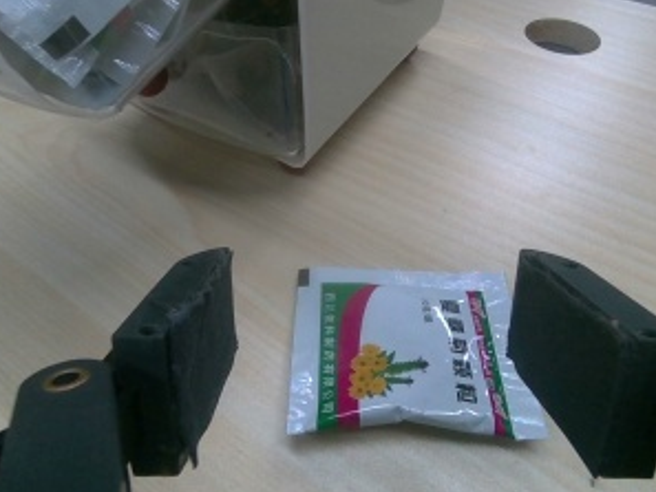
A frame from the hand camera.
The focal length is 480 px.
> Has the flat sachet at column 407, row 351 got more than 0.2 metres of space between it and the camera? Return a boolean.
false
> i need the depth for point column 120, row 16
around 0.114 metres
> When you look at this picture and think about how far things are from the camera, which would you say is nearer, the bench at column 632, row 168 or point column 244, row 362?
point column 244, row 362
